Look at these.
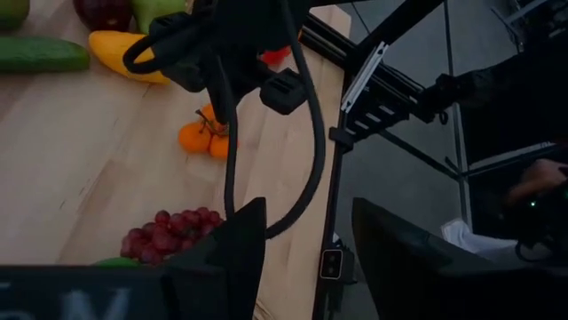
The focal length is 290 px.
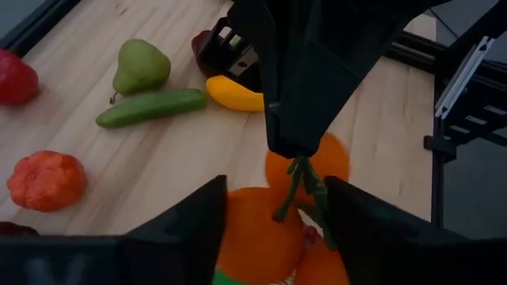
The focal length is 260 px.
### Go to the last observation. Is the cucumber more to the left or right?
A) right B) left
B)

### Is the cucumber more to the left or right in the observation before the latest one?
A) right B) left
B)

